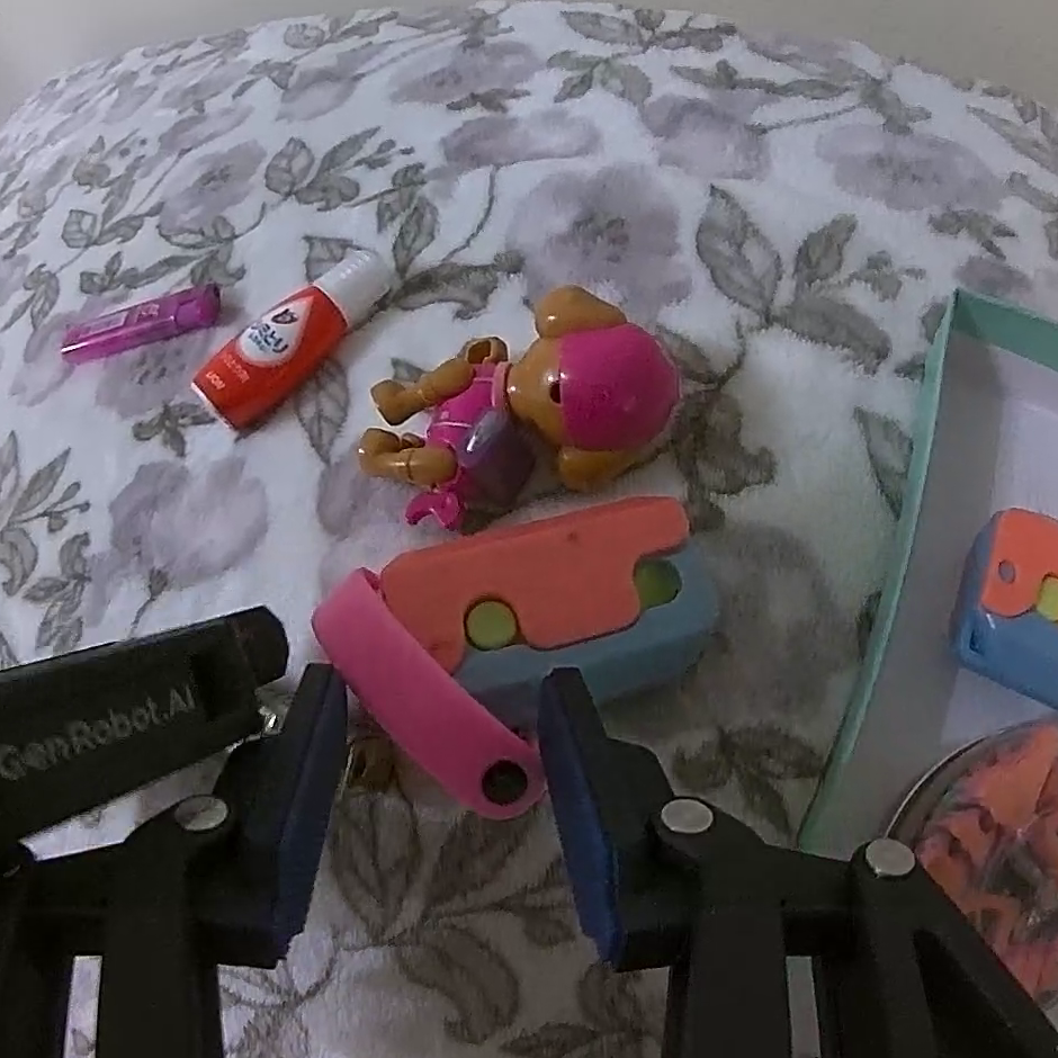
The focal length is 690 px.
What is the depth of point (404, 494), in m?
0.195
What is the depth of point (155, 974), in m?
0.051
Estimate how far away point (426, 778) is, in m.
0.157
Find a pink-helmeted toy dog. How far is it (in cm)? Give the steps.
Position in the image: (593, 387)
Opposite edges: (405, 480), (658, 344)
Size in pixels = sqrt((658 - 405)**2 + (480 - 344)**2) = 287 px
Actual size ~ 7.1 cm
Depth = focal length * actual size / size in pixels = 690 * 7.1 / 287 = 17.1 cm
